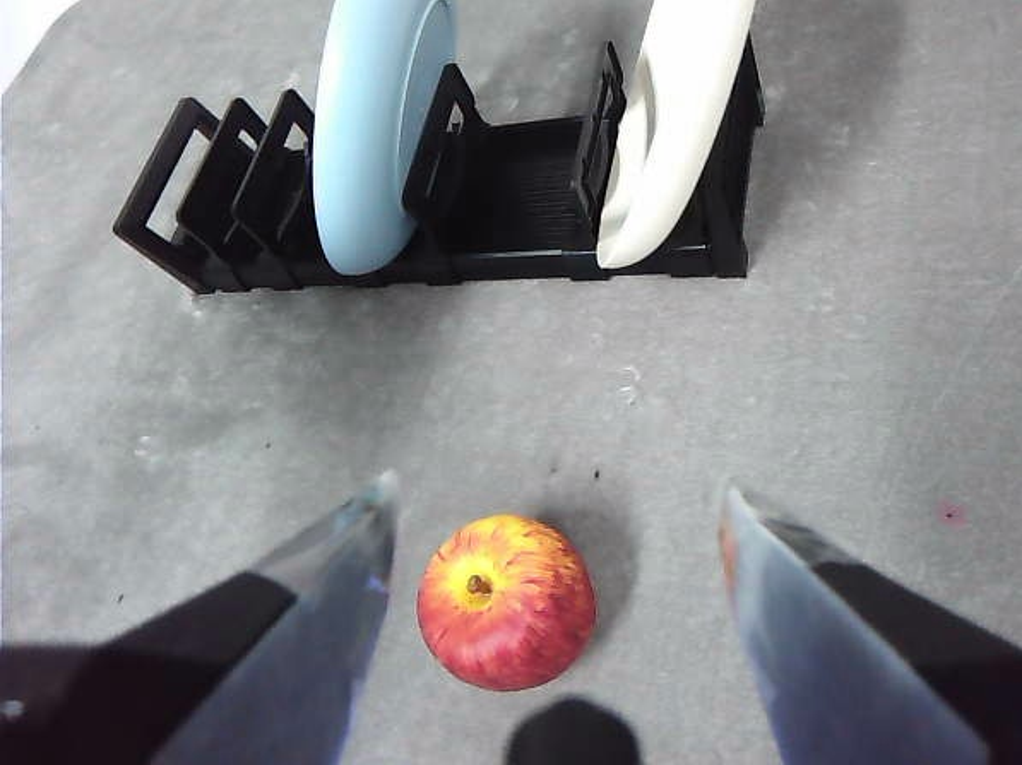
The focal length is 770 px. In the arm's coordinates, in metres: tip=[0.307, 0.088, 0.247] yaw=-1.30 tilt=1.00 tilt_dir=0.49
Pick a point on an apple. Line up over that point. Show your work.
Apple: at (507, 603)
Going straight down, the gripper lands at: (737, 718)
Offset right in the picture ≈ -0.077 m
Offset up in the picture ≈ 0.035 m
Picture right, in the arm's axes = (cos(yaw), sin(yaw)) = (cos(-1.30), sin(-1.30)) = (0.267, -0.964)
Picture up, in the arm's axes = (-sin(yaw), cos(yaw)) = (0.964, 0.267)
Move = offset right × picture right + offset up × picture up = -0.077 × (0.267, -0.964) + 0.035 × (0.964, 0.267) = (0.013, 0.084) m
Target = tip + move = (0.307, 0.088) + (0.013, 0.084) = (0.320, 0.172) m
Length of the move = √(0.013² + 0.084²) = 0.085 m
Already lined up (within 0.02 m)? 0.085 ≥ 0.02, so no
